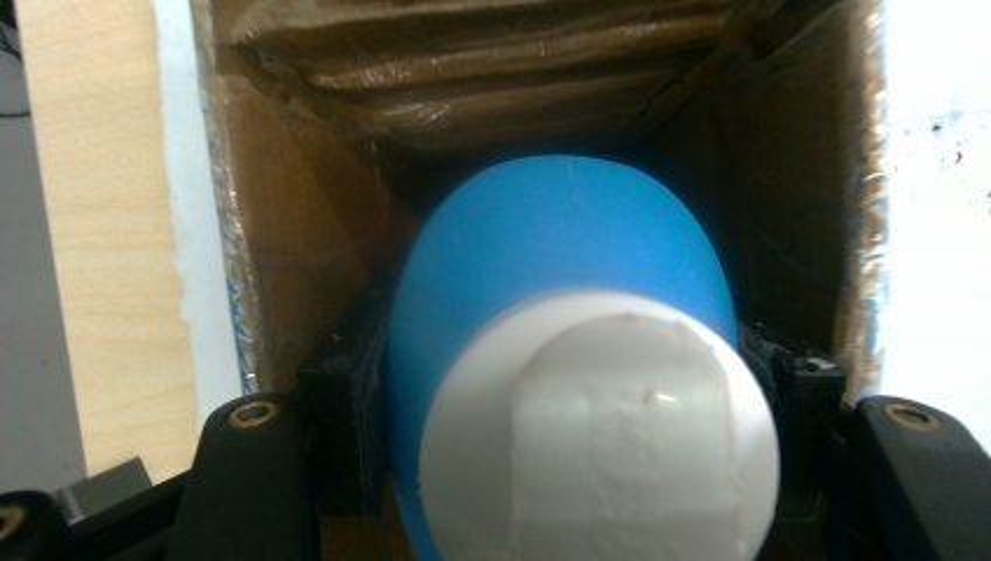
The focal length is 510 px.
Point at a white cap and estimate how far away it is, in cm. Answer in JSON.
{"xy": [599, 449], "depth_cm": 5.6}
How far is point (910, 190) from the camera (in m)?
0.235
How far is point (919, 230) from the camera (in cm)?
23.6
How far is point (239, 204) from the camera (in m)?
0.085
